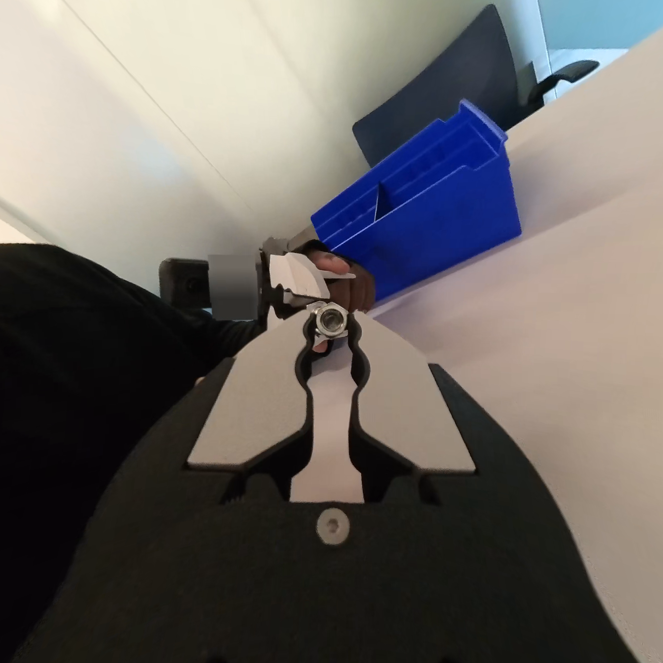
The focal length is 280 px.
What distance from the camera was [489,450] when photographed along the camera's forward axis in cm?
6.5

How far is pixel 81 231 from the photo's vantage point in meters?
1.482

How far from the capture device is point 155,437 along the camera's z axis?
67 mm

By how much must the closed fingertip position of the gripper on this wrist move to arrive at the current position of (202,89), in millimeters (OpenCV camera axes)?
(-485, -903, 908)

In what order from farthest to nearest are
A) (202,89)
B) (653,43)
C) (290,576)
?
(202,89) → (653,43) → (290,576)

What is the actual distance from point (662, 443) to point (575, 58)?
1078 millimetres

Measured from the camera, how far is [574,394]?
17.6 centimetres

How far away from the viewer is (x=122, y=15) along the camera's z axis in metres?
0.938

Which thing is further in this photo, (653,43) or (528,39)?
(528,39)

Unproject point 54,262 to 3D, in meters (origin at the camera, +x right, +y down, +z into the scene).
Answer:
(-0.343, -0.085, 0.344)

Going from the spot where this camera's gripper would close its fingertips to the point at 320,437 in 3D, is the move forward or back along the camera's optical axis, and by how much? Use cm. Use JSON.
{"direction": "forward", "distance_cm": 14.6}

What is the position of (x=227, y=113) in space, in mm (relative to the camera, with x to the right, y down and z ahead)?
(-409, -857, 1093)

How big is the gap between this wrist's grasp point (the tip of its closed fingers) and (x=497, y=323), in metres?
0.176

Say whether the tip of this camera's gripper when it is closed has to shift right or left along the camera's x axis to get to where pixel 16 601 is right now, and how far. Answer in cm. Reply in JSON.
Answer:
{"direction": "left", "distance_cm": 23.9}

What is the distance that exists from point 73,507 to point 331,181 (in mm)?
1292

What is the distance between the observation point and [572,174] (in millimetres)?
298

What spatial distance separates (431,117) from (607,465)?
1.072m

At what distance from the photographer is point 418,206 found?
0.273m

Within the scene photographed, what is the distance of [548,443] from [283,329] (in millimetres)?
176

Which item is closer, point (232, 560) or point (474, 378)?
point (232, 560)

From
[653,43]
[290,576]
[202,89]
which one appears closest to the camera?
[290,576]

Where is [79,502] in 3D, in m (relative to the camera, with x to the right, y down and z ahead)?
(-0.237, 0.160, 0.261)

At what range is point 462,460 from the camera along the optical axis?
0.208ft

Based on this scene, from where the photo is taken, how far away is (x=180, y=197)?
132.0cm

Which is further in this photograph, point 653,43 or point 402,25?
point 402,25

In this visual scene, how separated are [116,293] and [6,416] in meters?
0.180

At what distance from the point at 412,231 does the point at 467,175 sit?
0.067m
